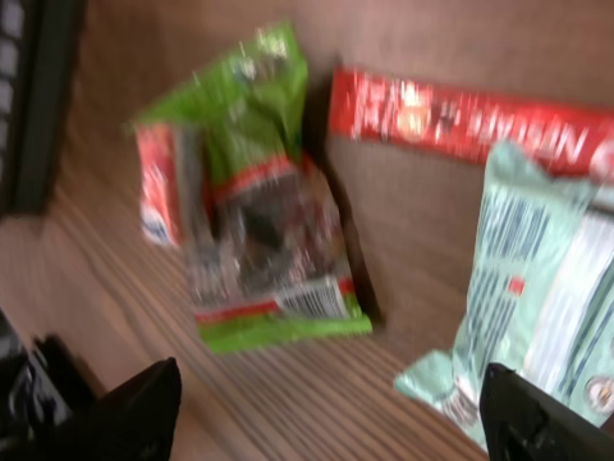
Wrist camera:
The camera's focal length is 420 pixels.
Prompt: Which lies at the greater depth: point <562, 129> or point <334, 366>?
Response: Point <334, 366>.

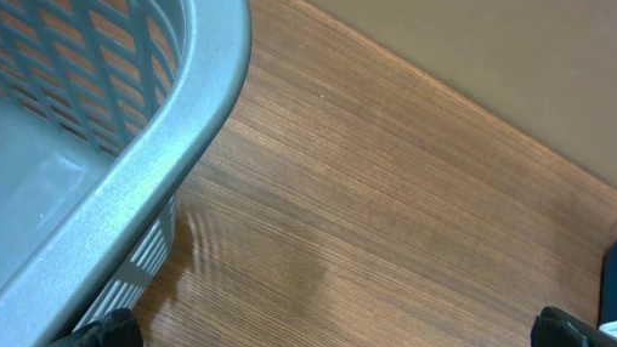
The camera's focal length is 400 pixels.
Prompt: Which lies at the greater depth: point <245, 250> or point <321, 136>?
Response: Point <321, 136>.

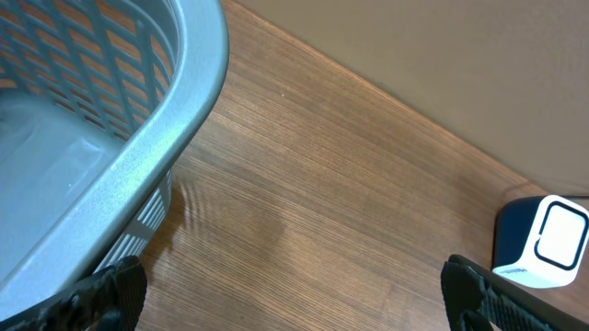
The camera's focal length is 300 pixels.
Prompt: Which lies at the greater depth: point <265, 278> or point <501, 248>?
Response: Point <501, 248>.

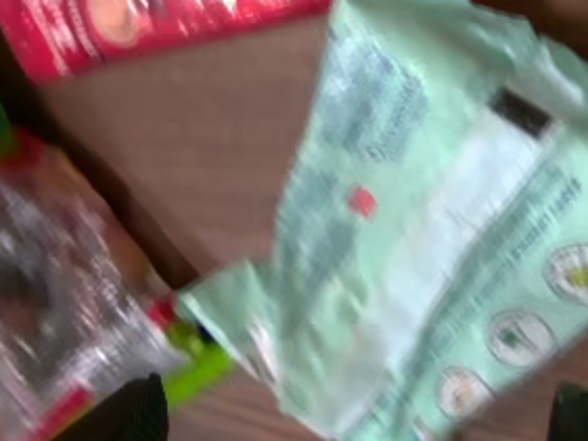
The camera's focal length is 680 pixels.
Prompt: Which lies at the greater depth: point <580, 228> or point <24, 322>?
Response: Point <24, 322>.

